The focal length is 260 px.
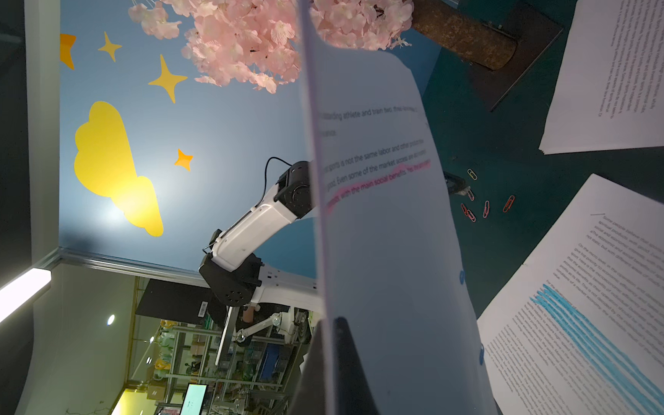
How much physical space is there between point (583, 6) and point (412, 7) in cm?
23.9

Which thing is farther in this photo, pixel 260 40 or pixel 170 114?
pixel 170 114

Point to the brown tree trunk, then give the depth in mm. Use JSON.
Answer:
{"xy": [463, 35], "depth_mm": 432}

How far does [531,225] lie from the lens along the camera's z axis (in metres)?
0.377

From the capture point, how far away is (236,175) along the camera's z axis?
0.805 metres

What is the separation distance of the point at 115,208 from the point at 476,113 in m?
1.031

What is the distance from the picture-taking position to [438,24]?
0.419 metres

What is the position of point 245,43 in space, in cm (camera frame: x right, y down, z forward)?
(-12.7, -22.3, 35.8)

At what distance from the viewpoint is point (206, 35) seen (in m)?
0.354

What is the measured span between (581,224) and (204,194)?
86.9 centimetres

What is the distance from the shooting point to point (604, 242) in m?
0.297

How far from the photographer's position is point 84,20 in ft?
1.966

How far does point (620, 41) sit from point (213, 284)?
2.283 ft

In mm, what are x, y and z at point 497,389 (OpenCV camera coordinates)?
(231, 237, 382)

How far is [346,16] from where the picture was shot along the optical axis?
366 mm

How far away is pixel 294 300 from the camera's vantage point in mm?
567

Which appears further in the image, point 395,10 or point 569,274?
point 395,10

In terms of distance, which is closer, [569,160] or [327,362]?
[327,362]
